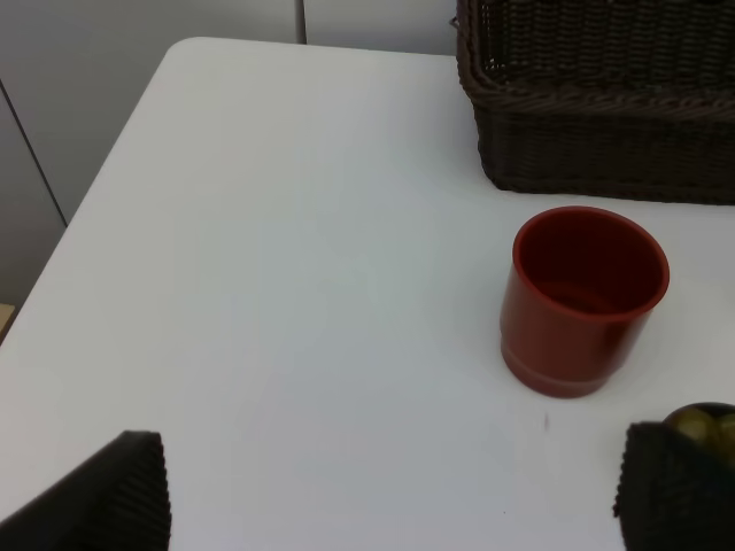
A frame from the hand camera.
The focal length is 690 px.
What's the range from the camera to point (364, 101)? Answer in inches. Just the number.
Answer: 23
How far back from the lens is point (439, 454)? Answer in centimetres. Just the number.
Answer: 39
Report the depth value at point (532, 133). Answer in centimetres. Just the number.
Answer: 46
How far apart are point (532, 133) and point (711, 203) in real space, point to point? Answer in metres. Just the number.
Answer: 0.15
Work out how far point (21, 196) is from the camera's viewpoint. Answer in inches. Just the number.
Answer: 34
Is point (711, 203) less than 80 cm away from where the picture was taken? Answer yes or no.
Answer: yes
